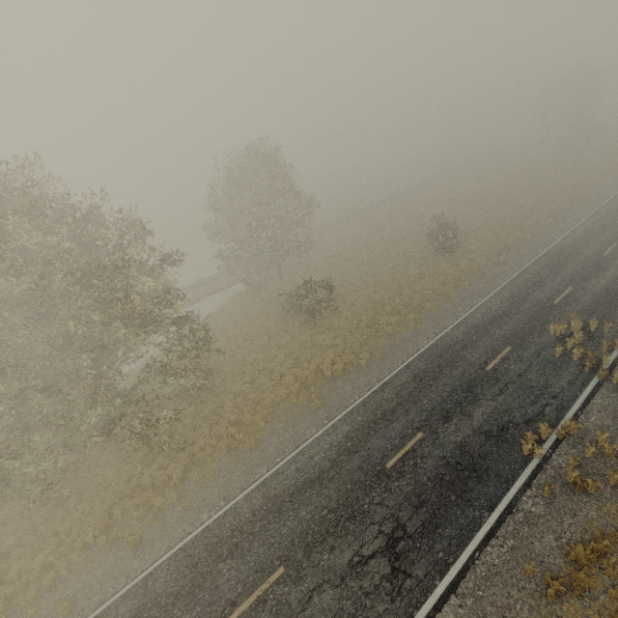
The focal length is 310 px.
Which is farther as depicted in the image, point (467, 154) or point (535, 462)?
point (467, 154)

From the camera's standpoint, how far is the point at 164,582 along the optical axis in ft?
37.0

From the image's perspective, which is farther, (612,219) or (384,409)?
(612,219)

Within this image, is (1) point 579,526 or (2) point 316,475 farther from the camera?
(2) point 316,475

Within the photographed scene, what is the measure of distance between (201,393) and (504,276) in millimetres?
23435

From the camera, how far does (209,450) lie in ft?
53.3

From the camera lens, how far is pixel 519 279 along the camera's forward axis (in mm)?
22109

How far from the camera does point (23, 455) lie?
13336 mm

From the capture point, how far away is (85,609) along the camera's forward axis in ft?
37.4

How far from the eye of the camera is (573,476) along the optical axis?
34.7ft

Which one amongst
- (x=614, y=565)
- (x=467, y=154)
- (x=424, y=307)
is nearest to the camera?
(x=614, y=565)

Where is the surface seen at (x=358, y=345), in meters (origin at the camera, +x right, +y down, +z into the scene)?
(3.33, 2.42, 20.69)

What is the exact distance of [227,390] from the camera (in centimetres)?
2023

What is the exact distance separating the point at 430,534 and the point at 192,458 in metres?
11.7

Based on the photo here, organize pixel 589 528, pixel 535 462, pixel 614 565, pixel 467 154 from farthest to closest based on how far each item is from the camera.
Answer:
pixel 467 154, pixel 535 462, pixel 589 528, pixel 614 565

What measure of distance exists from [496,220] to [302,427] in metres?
31.3
